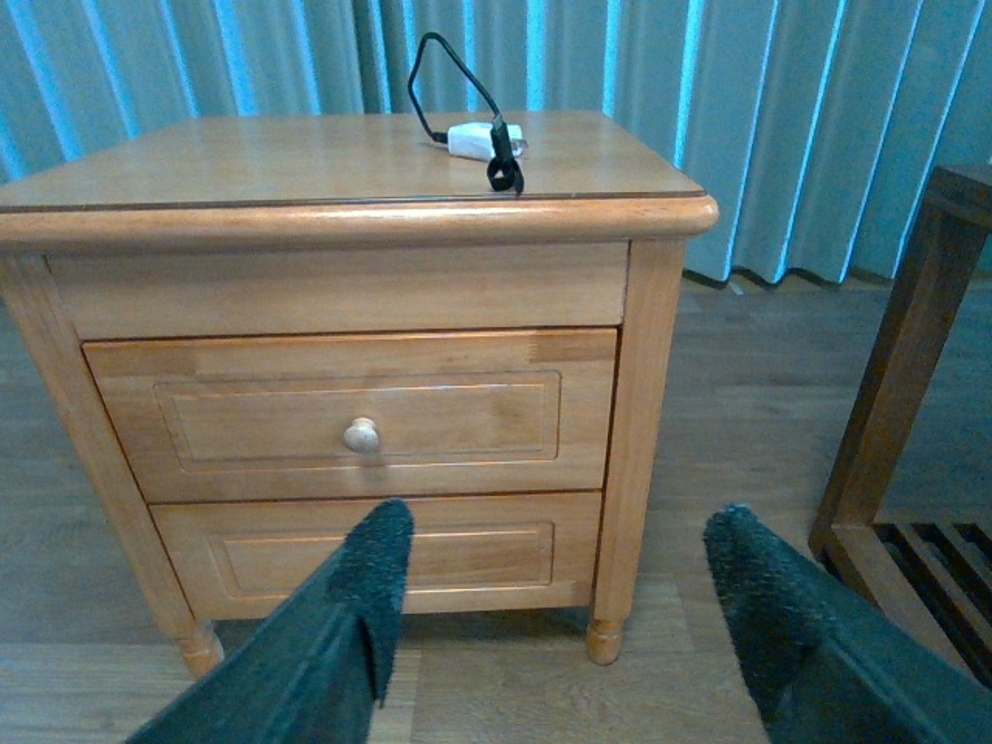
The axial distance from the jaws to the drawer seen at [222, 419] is 29.9 cm.
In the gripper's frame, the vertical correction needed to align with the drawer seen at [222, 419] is 18.1 cm down.
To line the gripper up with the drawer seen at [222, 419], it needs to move 21.0 cm left.
